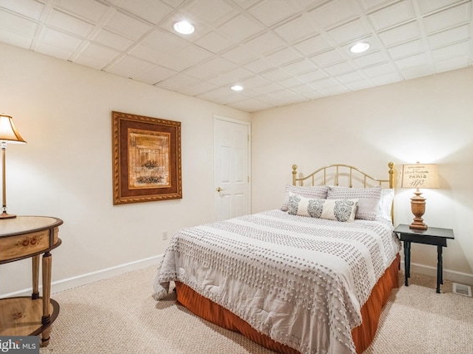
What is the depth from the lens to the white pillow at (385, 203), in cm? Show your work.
Opposite edges: (387, 188), (385, 219)
Physical span parallel to the image plane ~ 36.9 cm
Span in the image = sqrt((387 - 385)**2 + (219 - 188)**2) = 31 px
Focal length ~ 250 px
Depth = focal length * physical span / span in the image = 250 * 36.9 / 31 = 297.6 cm
